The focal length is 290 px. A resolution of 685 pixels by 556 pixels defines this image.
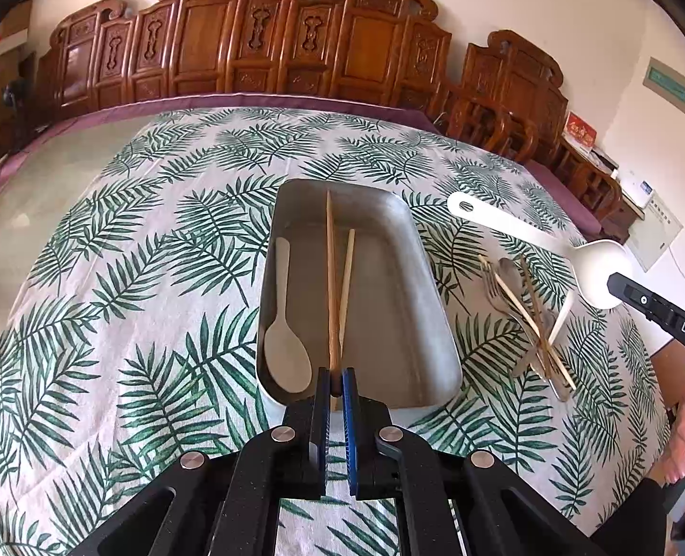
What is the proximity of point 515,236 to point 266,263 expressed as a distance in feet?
0.53

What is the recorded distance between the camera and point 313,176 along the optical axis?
0.38 metres

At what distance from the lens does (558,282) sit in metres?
0.35

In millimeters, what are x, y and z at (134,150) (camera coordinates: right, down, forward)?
(-351, -229, 375)

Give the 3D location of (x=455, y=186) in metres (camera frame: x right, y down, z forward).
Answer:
(0.192, -0.158, 0.457)

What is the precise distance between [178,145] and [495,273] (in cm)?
49.8

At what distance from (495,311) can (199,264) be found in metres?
0.30

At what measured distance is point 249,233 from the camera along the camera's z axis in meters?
0.28

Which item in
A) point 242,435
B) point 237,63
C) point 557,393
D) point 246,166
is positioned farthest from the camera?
point 237,63

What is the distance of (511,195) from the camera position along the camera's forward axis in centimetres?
51.2

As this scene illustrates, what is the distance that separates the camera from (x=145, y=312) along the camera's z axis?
20.3 centimetres

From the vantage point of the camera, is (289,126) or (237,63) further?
(237,63)

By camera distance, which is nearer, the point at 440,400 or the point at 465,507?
the point at 465,507

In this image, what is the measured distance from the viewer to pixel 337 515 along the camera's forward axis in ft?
0.45

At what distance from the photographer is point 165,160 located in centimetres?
35.7

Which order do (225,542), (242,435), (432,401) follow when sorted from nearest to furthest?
(225,542) < (242,435) < (432,401)

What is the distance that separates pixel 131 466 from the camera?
0.408ft

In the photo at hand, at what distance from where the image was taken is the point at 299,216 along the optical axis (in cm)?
28.9

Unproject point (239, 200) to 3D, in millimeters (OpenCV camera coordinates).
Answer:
(-118, -90, 314)

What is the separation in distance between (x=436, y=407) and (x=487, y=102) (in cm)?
97.8

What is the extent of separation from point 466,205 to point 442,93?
4.004 feet

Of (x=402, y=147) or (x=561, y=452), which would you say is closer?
(x=561, y=452)

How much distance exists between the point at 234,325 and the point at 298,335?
0.166 feet
